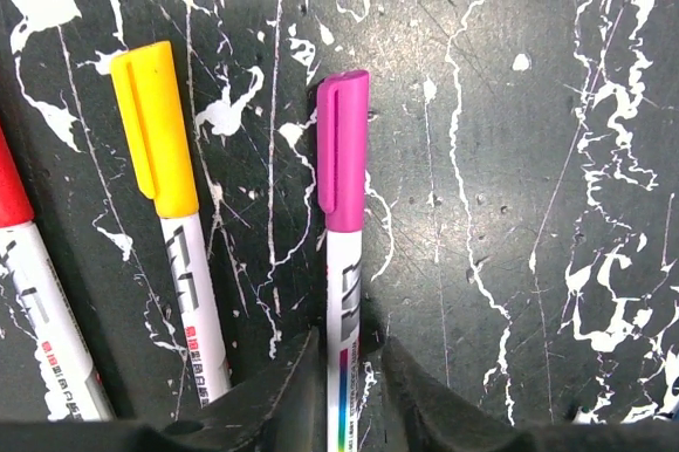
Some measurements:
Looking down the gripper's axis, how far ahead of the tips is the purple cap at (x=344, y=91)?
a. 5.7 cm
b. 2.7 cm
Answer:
b. 2.7 cm
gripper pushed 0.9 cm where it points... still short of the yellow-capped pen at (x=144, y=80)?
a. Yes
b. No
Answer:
a. Yes
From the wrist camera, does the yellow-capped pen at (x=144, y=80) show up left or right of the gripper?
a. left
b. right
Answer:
a. left
